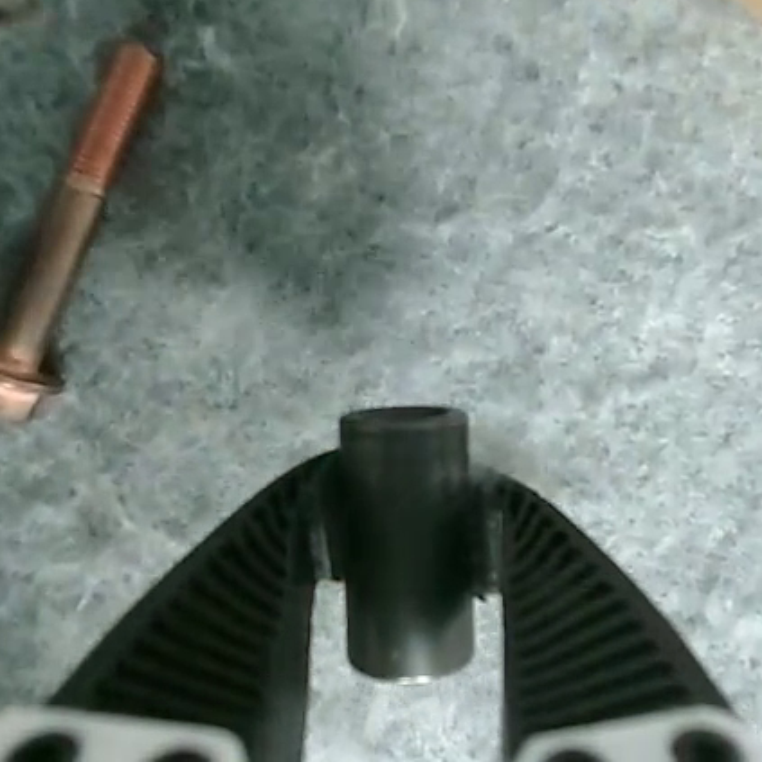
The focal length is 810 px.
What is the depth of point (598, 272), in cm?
17.5
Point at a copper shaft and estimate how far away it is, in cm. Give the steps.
Pixel: (69, 220)
Edges: (13, 361), (141, 46)
Size in pixels = √((141 − 13)² + (361 − 46)²) = 340 px
Real size ≈ 6.4 cm
Depth = focal length × real size ÷ size in pixels = 810 × 6.4 ÷ 340 = 15.2 cm
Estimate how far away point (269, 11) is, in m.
0.16
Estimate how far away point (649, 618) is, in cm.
9.0
